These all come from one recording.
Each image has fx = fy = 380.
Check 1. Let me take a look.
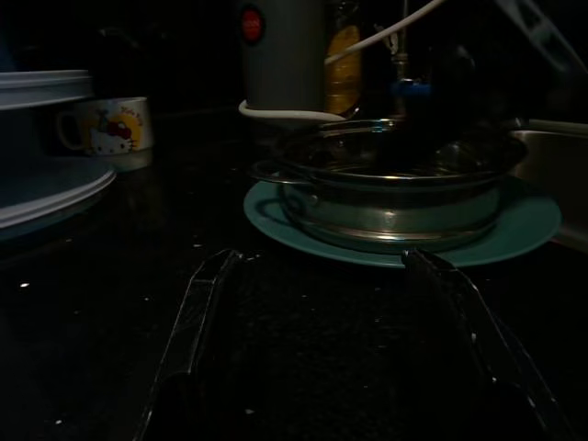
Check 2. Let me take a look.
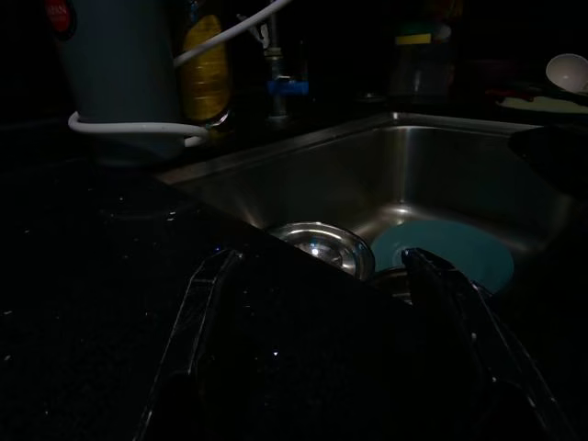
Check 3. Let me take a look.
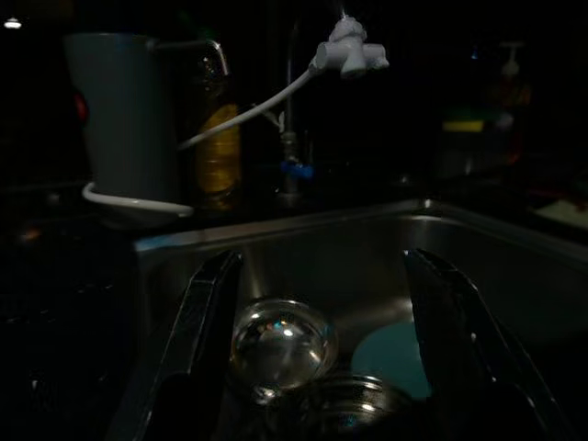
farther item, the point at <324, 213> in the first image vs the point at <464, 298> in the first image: point at <324, 213> in the first image
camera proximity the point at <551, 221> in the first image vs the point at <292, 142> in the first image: point at <551, 221> in the first image
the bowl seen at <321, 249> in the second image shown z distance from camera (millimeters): 561
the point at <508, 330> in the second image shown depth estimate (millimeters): 72
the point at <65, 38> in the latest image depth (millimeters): 429
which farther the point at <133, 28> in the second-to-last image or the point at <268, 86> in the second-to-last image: point at <268, 86> in the second-to-last image
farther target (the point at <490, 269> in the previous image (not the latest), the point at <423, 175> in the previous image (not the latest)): point at <423, 175> in the previous image (not the latest)
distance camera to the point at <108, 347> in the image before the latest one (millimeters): 166
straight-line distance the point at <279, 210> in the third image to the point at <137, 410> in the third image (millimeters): 543
